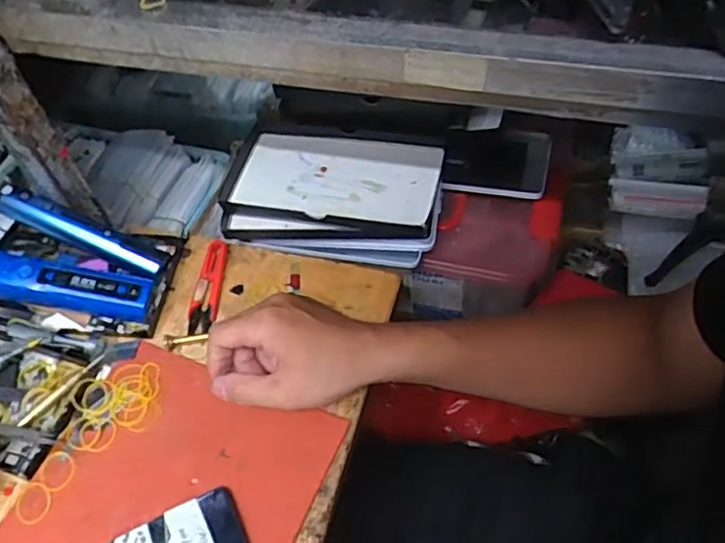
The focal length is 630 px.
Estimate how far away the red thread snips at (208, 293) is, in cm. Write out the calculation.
Endpoints: (217, 239), (198, 334)
True size ≈ 8.7 cm
Apparent size = √((217 - 198)² + (334 - 239)²) = 97 px
Distance from the camera = focal length · true size / apparent size = 630 · 8.7 / 97 = 56.5 cm
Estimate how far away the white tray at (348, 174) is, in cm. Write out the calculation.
Endpoints: (240, 170), (436, 187)
True size ≈ 18.6 cm
Apparent size = √((436 - 240)² + (187 - 170)²) = 197 px
Distance from the camera = focal length · true size / apparent size = 630 · 18.6 / 197 = 59.5 cm
